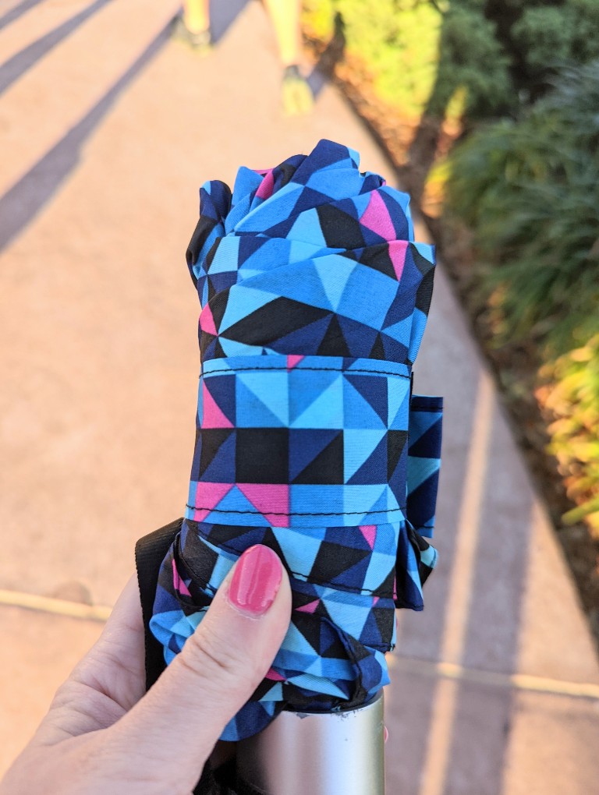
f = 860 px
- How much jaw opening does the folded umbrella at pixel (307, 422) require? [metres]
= 0.076
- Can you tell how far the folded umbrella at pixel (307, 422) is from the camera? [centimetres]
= 26.2
